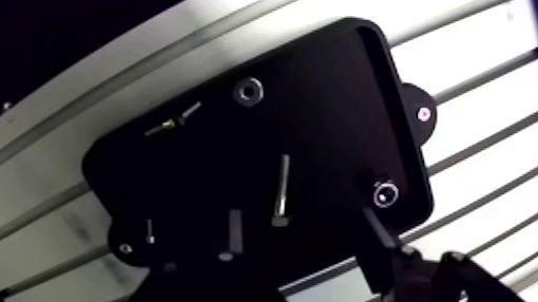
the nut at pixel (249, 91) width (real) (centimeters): 2
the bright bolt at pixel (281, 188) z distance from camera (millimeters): 254
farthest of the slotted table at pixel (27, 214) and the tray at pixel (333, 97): slotted table
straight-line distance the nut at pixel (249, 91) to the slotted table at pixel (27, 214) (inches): 8
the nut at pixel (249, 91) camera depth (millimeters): 235
